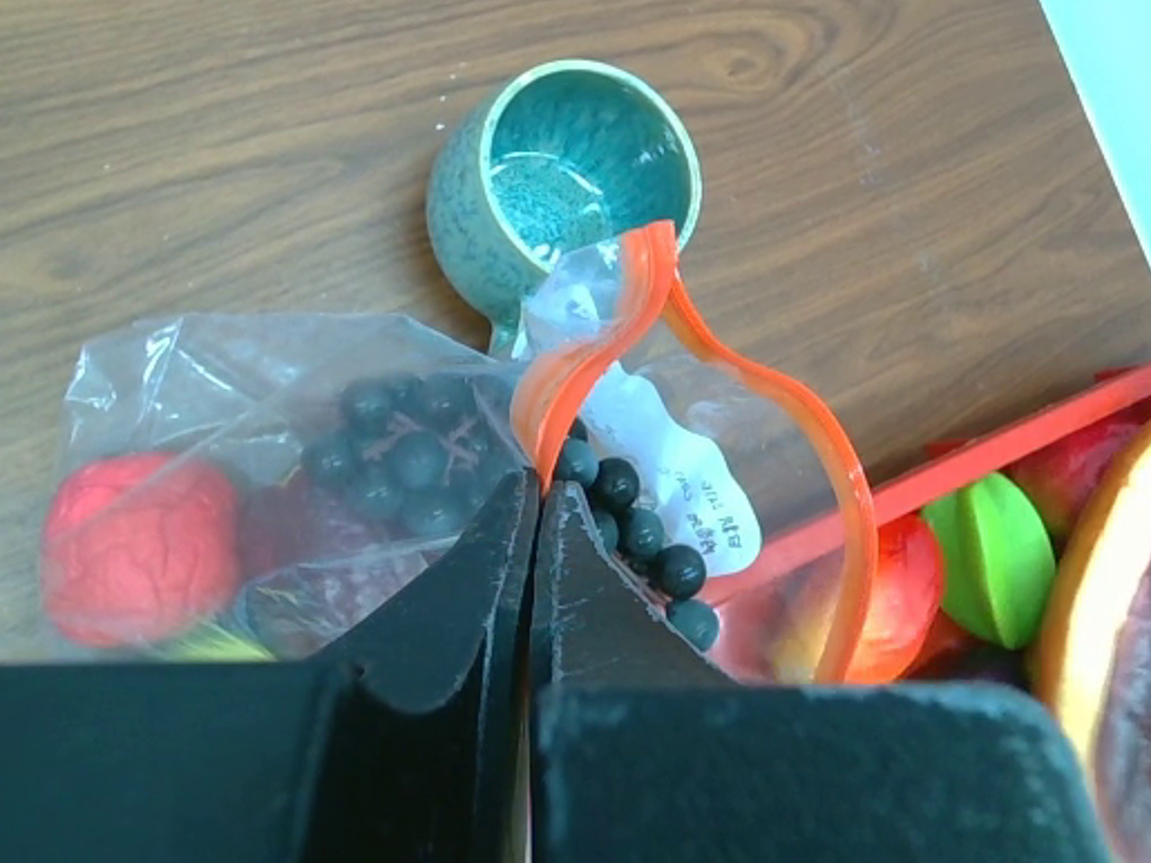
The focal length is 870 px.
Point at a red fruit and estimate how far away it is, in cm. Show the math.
Pixel: (137, 555)
Edge pixels: (140, 454), (140, 642)
Span in the image = 642 − 454 = 188 px
Physical span ≈ 6.3 cm
Distance from the camera = focal length × physical span ÷ span in the image = 870 × 6.3 ÷ 188 = 29.2 cm
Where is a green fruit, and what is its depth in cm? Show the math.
Pixel: (995, 546)
Edge pixels: (977, 483), (1012, 647)
Span in the image = √((1012 − 977)² + (647 − 483)²) = 168 px
Physical span ≈ 7.8 cm
Distance from the camera = focal length × physical span ÷ span in the image = 870 × 7.8 ÷ 168 = 40.4 cm
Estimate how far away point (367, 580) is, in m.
0.299
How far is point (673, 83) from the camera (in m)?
0.457
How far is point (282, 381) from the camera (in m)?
0.346
